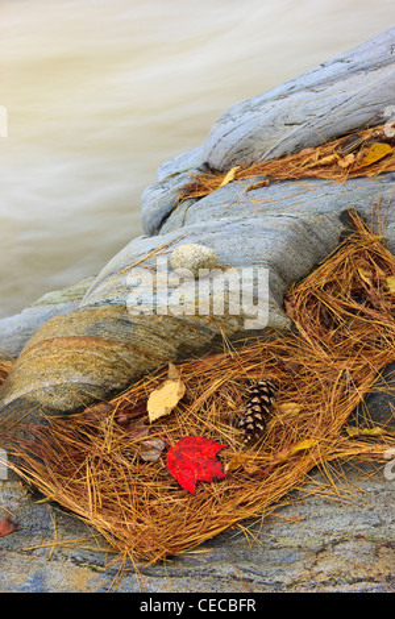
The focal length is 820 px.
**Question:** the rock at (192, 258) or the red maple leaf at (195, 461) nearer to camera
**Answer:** The red maple leaf

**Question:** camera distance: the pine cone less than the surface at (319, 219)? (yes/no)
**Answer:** Yes

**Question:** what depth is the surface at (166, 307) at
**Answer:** 1.30 metres

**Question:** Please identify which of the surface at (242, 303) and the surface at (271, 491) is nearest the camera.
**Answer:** The surface at (271, 491)

